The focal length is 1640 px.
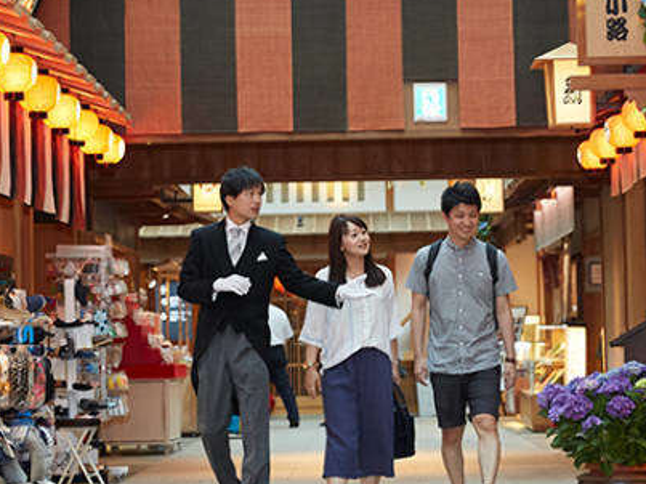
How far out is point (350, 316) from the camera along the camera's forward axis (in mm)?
9067

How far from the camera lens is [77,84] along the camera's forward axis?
44.6 feet

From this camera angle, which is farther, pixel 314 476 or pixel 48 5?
pixel 48 5

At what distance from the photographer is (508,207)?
26.2 meters

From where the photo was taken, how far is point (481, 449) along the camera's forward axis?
29.3 ft

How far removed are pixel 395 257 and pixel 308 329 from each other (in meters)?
18.6

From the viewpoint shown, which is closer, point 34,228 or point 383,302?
point 383,302

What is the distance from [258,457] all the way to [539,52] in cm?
789

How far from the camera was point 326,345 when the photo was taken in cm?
918

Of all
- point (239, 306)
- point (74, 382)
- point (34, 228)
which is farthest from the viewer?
point (34, 228)

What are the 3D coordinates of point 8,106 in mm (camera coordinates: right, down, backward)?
(-2422, -1045, -12721)

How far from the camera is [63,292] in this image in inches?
521

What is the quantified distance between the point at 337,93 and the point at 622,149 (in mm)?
2726

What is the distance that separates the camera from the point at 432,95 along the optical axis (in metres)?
15.4

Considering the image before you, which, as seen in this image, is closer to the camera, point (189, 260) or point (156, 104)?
point (189, 260)

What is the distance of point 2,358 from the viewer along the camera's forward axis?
973cm

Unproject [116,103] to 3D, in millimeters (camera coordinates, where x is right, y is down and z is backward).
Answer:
(-1843, -1237, -14680)

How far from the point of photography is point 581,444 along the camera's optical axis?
26.7 feet

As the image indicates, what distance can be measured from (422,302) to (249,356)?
122cm

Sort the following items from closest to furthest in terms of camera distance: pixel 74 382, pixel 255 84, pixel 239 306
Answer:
1. pixel 239 306
2. pixel 74 382
3. pixel 255 84

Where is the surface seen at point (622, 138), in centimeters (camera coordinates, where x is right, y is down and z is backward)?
(265, -91, -1447)

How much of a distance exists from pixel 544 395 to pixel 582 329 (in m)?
9.05

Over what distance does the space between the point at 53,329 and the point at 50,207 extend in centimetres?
160
